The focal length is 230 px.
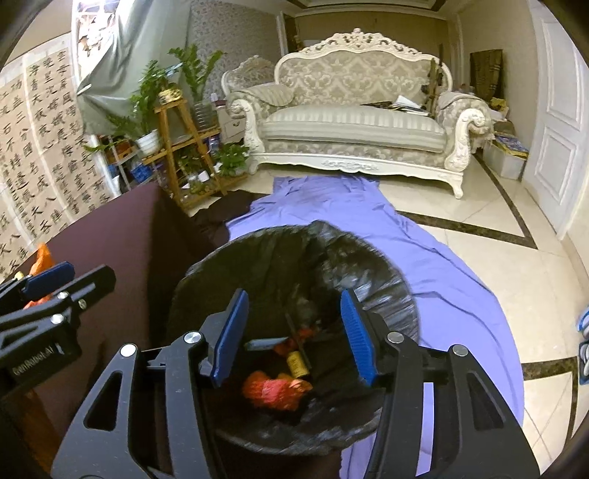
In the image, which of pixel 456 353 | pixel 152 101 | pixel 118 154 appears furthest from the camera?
pixel 118 154

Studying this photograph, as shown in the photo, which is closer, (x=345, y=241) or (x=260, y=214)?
(x=345, y=241)

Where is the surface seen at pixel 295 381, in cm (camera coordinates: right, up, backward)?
(0.0, -19.3, -26.2)

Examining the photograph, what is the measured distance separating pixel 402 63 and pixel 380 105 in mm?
511

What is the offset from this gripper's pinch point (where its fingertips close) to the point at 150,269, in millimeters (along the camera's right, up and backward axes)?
(-144, 6, -60)

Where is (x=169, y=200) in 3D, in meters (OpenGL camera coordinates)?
(-0.221, 0.065, -0.349)

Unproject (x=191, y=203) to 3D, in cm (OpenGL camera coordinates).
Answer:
(-73.0, 24.1, -146.3)

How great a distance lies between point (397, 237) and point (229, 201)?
1.067 metres

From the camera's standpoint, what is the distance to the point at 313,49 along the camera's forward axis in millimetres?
1599

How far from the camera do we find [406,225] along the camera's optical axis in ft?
3.552

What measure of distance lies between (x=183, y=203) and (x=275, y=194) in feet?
2.107

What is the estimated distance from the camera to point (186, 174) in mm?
1382

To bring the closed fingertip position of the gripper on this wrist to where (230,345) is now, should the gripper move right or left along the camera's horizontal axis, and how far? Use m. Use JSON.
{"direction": "left", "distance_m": 0.028}

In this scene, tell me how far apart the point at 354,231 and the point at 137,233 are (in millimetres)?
999

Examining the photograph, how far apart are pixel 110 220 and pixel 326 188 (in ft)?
4.263

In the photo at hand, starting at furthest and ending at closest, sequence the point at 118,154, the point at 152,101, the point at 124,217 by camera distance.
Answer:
the point at 118,154, the point at 152,101, the point at 124,217

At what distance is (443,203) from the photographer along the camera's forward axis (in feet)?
3.977

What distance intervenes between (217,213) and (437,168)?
144.1 cm

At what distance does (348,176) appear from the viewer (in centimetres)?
151.8

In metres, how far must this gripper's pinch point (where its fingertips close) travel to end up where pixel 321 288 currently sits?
0.184

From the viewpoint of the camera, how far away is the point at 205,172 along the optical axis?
4.917ft

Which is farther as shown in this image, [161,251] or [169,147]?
[169,147]

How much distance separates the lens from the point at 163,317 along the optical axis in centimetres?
17.5

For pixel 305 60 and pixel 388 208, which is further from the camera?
pixel 305 60

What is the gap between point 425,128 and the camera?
1.063 m

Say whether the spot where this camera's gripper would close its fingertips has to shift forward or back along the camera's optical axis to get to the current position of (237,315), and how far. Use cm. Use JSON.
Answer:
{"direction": "back", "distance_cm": 3.1}

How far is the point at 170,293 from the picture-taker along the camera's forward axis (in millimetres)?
214
